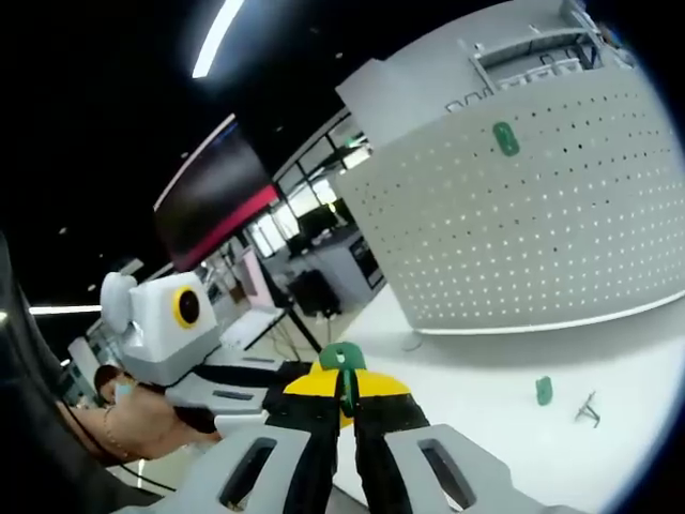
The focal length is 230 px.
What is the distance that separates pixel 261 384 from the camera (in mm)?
130

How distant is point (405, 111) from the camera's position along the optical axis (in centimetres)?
220.5

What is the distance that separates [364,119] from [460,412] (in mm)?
3072

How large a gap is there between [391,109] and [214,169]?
8.173 feet

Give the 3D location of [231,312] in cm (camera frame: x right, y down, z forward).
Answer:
(-234.7, 96.4, 414.5)

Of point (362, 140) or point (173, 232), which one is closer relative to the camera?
point (173, 232)

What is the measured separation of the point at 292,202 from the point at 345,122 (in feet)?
7.778

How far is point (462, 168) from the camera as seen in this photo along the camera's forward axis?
0.837 feet

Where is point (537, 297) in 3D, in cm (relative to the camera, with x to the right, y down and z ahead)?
(30.4, 5.1, 26.4)

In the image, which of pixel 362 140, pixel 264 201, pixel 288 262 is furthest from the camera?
pixel 362 140

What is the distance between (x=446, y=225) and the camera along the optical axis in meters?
0.315

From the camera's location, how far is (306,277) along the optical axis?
2710 millimetres

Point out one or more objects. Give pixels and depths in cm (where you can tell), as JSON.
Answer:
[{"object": "white pegboard", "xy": [535, 214], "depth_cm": 21.8}, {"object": "metal hook", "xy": [587, 407]}, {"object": "small green mounting plate", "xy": [343, 362], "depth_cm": 11.7}]

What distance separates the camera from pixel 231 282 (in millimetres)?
4267

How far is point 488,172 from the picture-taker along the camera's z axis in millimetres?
235

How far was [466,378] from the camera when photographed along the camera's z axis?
303 millimetres

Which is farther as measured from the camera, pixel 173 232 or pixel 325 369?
pixel 173 232

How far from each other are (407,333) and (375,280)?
2.258 metres
